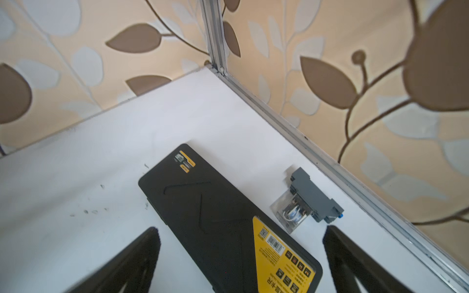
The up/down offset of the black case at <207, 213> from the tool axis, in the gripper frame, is 9 centimeters down.
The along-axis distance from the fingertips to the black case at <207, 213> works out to 9 centimeters.
